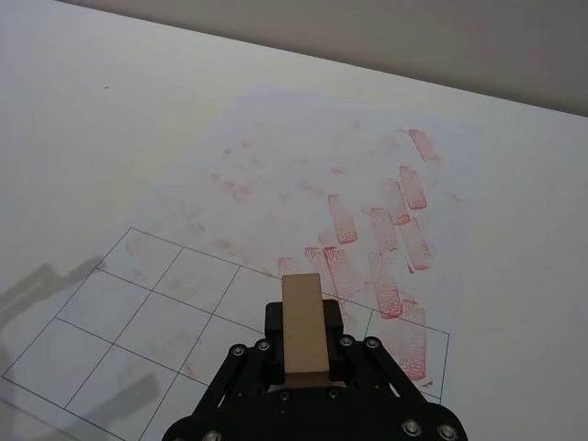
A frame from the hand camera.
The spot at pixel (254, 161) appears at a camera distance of 0.269 m.
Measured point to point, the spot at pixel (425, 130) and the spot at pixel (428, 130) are 0.002 m apart.
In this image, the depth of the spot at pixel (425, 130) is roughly 0.285 m.
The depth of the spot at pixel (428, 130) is 0.284 m.
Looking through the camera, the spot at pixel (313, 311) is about 0.154 m away.
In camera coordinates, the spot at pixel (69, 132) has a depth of 0.296 m.
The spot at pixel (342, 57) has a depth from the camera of 0.366 m.
